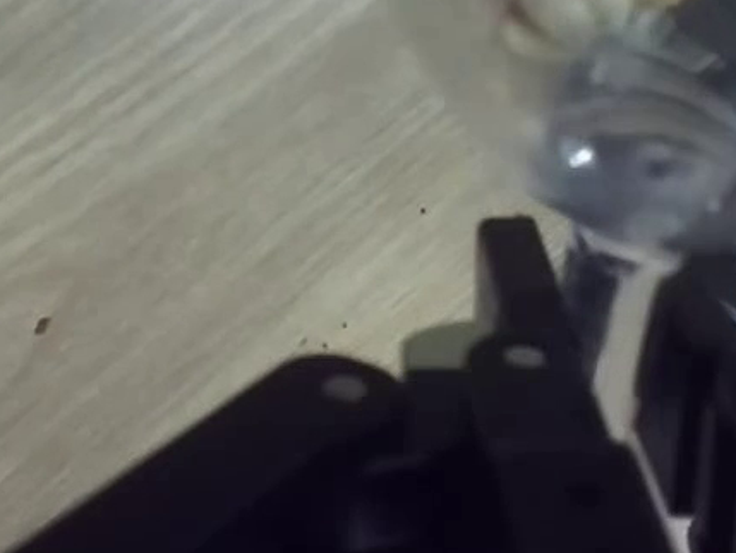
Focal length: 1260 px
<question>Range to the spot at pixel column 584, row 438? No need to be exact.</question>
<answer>4 in.</answer>
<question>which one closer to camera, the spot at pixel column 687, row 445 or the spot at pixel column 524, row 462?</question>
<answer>The spot at pixel column 524, row 462.</answer>
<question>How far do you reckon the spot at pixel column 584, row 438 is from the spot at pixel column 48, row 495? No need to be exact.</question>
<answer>9 in.</answer>
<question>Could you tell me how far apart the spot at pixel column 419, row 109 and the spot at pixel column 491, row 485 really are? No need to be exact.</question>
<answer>8 in.</answer>
